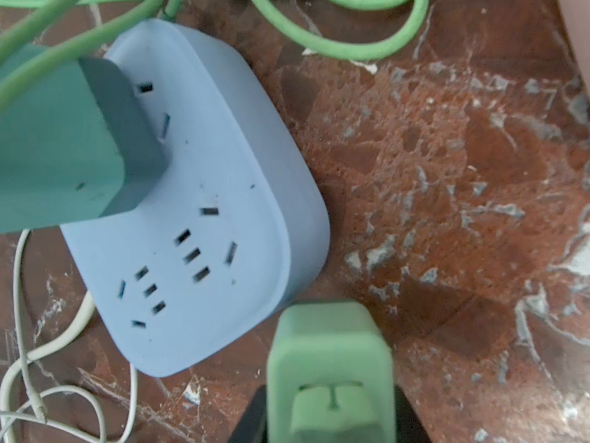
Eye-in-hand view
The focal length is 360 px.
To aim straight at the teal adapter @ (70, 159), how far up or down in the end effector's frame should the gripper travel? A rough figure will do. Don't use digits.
Up six centimetres
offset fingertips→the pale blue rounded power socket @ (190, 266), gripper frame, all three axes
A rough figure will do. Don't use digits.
Left four centimetres, up two centimetres and forward three centimetres
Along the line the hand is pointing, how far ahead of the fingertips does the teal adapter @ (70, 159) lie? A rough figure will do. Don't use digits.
Two centimetres
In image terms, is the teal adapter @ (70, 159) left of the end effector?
Yes
